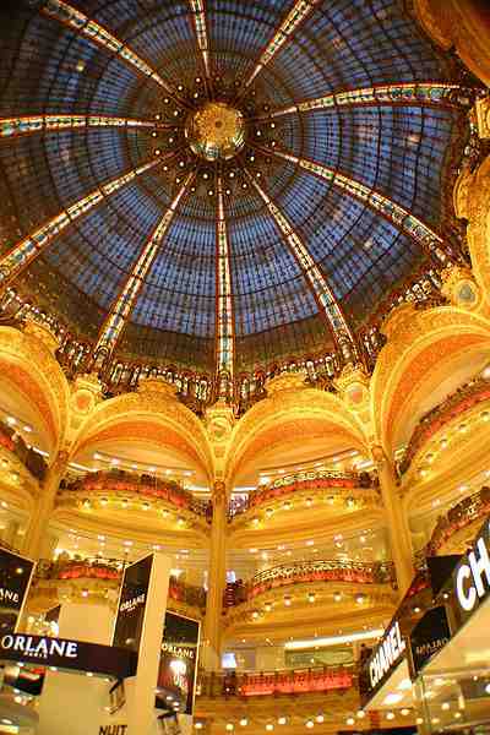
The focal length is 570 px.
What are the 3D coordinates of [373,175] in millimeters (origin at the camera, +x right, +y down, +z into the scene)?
(8127, -12171, 36312)

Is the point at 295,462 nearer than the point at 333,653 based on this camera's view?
No

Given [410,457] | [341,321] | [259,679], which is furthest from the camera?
[341,321]

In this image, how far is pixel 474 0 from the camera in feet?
39.4

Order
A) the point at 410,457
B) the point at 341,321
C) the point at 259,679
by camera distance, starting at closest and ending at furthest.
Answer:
the point at 259,679
the point at 410,457
the point at 341,321

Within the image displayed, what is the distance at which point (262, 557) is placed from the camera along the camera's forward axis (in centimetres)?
3706

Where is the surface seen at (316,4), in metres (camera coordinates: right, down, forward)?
(3.96, -20.09, 31.64)

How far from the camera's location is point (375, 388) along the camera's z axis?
120 feet

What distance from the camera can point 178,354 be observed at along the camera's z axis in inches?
1646

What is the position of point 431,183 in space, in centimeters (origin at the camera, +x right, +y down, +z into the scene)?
(1099, -1085, 3366)

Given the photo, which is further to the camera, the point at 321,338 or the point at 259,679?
the point at 321,338

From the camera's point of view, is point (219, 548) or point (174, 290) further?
point (174, 290)

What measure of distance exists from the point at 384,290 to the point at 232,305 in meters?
10.9

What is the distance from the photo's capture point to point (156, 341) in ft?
136

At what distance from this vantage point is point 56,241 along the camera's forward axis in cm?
3725

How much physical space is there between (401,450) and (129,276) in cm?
2200

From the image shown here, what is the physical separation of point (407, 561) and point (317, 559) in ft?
25.8

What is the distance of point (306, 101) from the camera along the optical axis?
36062mm

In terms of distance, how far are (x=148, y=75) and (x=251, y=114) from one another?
711cm

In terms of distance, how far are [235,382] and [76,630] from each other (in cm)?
2412

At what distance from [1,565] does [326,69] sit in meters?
31.7

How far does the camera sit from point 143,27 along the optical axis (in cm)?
3350

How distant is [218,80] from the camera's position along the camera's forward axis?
37219 millimetres
